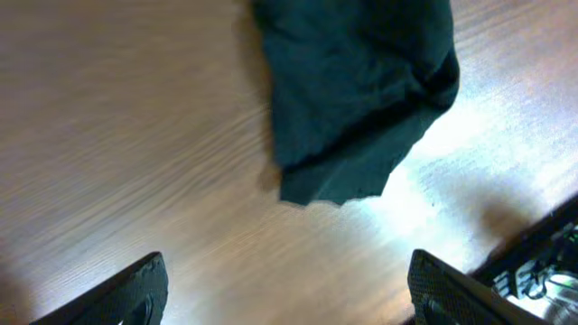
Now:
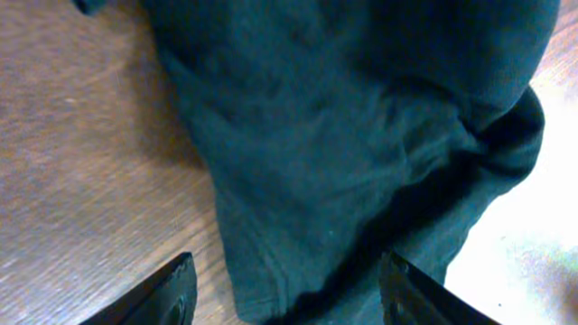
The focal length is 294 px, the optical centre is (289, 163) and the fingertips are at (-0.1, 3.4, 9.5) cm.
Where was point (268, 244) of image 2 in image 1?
[294, 125]
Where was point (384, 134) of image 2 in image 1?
[365, 75]
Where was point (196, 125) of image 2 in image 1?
[270, 54]
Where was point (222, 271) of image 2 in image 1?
[269, 136]
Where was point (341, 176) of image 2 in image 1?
[338, 96]
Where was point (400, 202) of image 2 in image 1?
[370, 117]
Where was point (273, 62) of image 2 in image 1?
[309, 26]
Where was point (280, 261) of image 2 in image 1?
[299, 133]
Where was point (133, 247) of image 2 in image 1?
[228, 115]
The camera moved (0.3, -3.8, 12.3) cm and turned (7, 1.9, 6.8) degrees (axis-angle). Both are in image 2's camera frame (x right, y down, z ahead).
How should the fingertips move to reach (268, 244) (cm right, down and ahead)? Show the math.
Match in image 1: (294, 125)
Lens distortion: small
With the camera's turn undone = (294, 125) rotated by (-7, -1.9, -6.8) degrees = (282, 161)
Shift in y = 161 − 244 = -83 px
Pixels from centre = 161 − 163 = -2 px
Depth = (focal length × move down − pixels from centre × move ahead) / shift = (294 × (-3.8) − (-2) × 12.3) / (-83) = (-1117.2 − (-24.6)) / (-83) = -1092.6 / (-83) = 13.2 cm
Right of the camera = (x − centre x) × depth / focal length = (268 − 289) × 13.2 / 294 = -0.9 cm
Down from the camera = (y − centre y) × depth / focal length = (244 − 163) × 13.2 / 294 = 3.6 cm
Offset = (right, down, depth) − fingertips = (-0.9, 3.6, 13.2) − (-0.1, 3.4, 9.5) = (-0.8, 0.2, 3.7) cm
Between the fingers? no
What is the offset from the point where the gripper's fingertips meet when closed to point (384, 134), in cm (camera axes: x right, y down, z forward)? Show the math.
Match in image 1: (365, 75)
Lens distortion: small
With the camera's turn undone = (365, 75) rotated by (-7, -1.9, -6.8) degrees = (344, 106)
Shift in x = 344 − 384 = -40 px
Pixels from centre = 344 − 289 = 55 px
Depth = (focal length × move right − pixels from centre × move ahead) / shift = (294 × 0.3 − 55 × 12.3) / (-40) = (88.2 − 676.5) / (-40) = -588.3 / (-40) = 14.7 cm
Right of the camera = (x − centre x) × depth / focal length = (384 − 289) × 14.7 / 294 = 4.8 cm
Down from the camera = (y − centre y) × depth / focal length = (134 − 163) × 14.7 / 294 = -1.4 cm
Offset = (right, down, depth) − fingertips = (4.8, -1.4, 14.7) − (-0.1, 3.4, 9.5) = (4.9, -4.8, 5.2) cm
Between the fingers? no
